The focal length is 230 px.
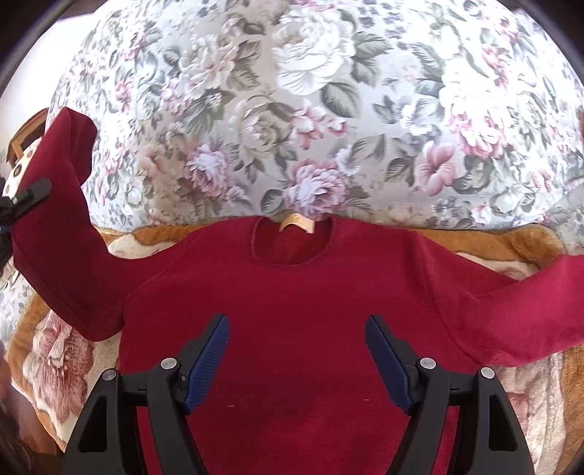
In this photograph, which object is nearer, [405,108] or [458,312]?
[458,312]

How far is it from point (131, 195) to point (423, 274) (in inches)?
18.41

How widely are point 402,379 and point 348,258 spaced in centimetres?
17.5

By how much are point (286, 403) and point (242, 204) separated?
0.822 feet

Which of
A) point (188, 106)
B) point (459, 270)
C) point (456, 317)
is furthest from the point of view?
point (188, 106)

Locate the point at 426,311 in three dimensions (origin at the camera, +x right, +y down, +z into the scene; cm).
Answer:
(11.8, 4.6, 17.3)

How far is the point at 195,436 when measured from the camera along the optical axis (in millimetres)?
131

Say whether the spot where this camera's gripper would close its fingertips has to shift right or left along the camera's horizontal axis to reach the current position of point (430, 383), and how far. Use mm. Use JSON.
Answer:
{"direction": "right", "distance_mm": 45}

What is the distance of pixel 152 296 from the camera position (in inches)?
8.27

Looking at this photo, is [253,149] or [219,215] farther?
[219,215]

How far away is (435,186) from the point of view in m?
0.226

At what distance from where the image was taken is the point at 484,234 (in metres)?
0.232

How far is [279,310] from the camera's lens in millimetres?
197

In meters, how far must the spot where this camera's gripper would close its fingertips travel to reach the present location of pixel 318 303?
0.073

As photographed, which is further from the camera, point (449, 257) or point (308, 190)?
point (308, 190)

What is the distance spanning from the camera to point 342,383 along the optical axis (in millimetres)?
152

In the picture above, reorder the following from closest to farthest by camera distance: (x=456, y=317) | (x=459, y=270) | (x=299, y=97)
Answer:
(x=456, y=317) → (x=459, y=270) → (x=299, y=97)

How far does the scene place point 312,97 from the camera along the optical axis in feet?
0.698

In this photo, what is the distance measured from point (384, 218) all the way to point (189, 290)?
24.9cm

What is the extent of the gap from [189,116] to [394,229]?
1.032 ft

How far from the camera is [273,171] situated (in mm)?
264

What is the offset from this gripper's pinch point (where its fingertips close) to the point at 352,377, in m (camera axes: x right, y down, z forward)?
(0.044, 0.055, 0.024)

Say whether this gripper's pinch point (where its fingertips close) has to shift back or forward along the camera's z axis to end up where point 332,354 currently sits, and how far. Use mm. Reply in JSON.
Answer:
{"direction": "forward", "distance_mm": 39}

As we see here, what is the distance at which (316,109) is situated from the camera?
21.8 cm

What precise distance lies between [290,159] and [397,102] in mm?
150

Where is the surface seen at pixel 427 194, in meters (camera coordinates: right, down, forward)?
(0.166, -0.081, 0.235)

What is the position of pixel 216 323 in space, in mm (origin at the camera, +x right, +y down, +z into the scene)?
(-38, 31, 103)
